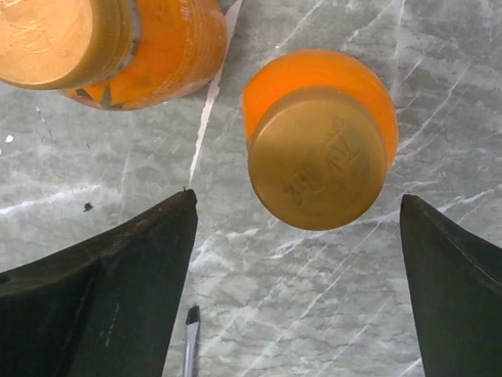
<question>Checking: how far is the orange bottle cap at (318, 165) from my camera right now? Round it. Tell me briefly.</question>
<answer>The orange bottle cap at (318, 165) has a depth from the camera of 5 inches.</answer>
